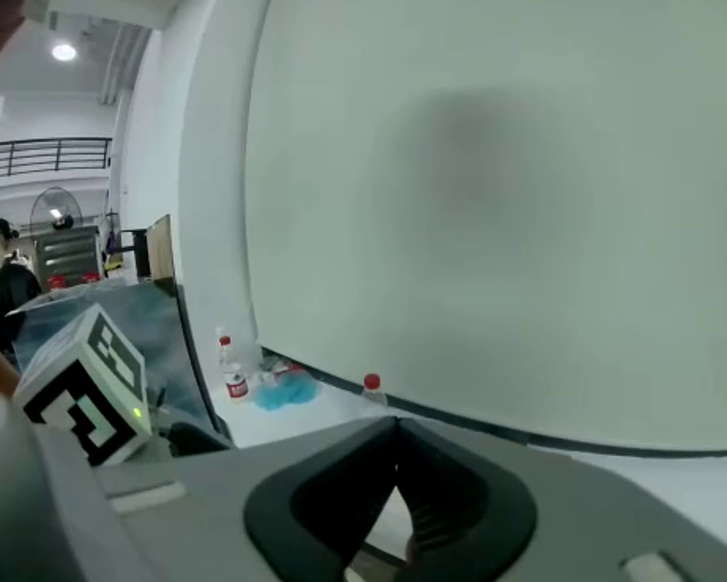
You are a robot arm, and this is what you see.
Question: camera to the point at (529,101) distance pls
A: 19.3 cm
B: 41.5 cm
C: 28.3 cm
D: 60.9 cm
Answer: C: 28.3 cm

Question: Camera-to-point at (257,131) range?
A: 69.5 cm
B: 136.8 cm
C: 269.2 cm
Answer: A: 69.5 cm

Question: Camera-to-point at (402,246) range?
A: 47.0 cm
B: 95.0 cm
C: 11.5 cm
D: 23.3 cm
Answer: A: 47.0 cm

